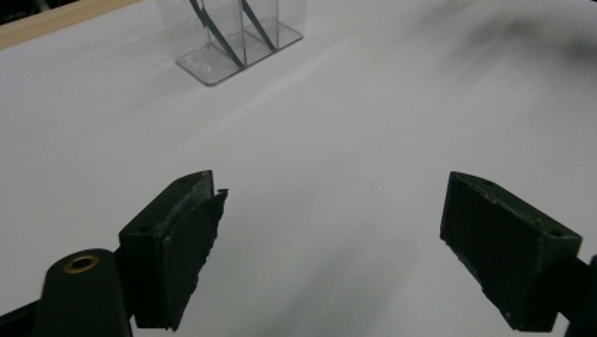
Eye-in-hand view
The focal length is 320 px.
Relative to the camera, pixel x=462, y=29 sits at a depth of 36.6 centimeters.
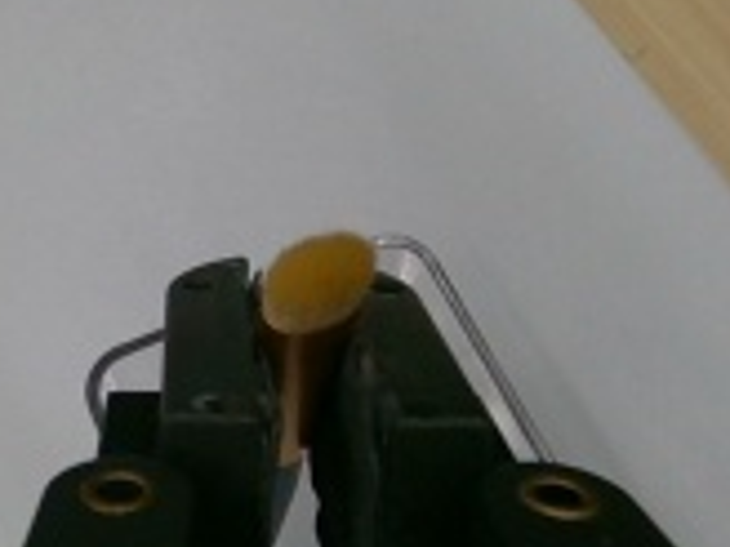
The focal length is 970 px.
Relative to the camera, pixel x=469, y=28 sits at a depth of 31.2 centimeters.
